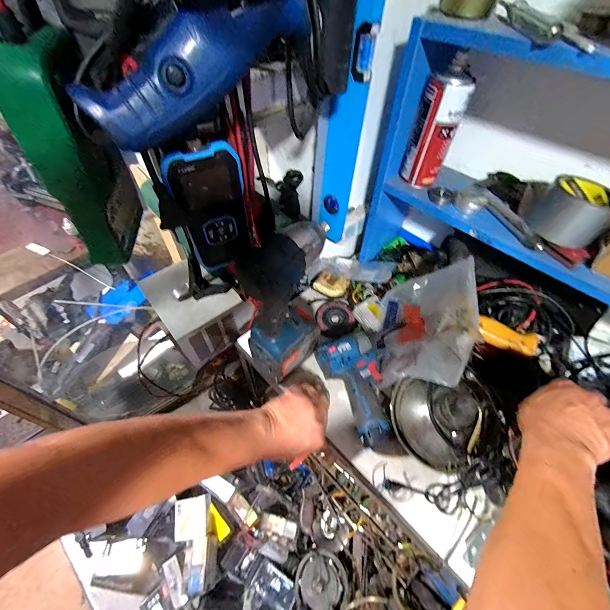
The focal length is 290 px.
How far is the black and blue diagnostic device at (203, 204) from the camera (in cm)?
33.4
